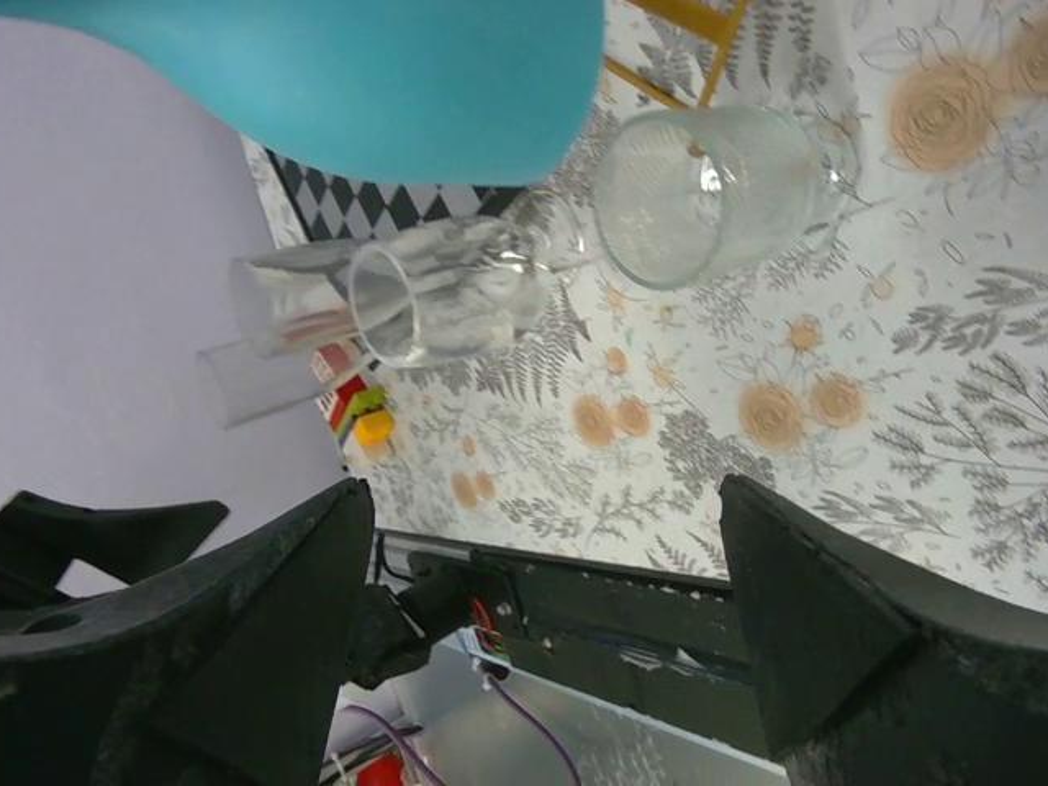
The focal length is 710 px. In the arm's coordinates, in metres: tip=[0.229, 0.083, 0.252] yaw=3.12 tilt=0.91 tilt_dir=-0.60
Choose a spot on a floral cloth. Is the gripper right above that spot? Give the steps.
Floral cloth: pixel (958, 372)
Where the gripper would land: (973, 276)
Offset right in the picture ~ 0.003 m
Offset up in the picture ~ -0.044 m
Picture right, in the arm's axes = (cos(yaw), sin(yaw)) = (cos(3.12), sin(3.12)) = (-1.000, 0.022)
Picture up, in the arm's axes = (-sin(yaw), cos(yaw)) = (-0.022, -1.000)
Move = offset right * picture right + offset up * picture up = 0.003 * (-1.000, 0.022) + (-0.044) * (-0.022, -1.000) = (-0.002, 0.044) m
New position = tip + move = (0.229, 0.083) + (-0.002, 0.044) = (0.227, 0.127) m
Length of the move = sqrt((-0.002)**2 + 0.044**2) = 0.044 m
Lined up (within 0.02 m)? 0.044 >= 0.02, so no
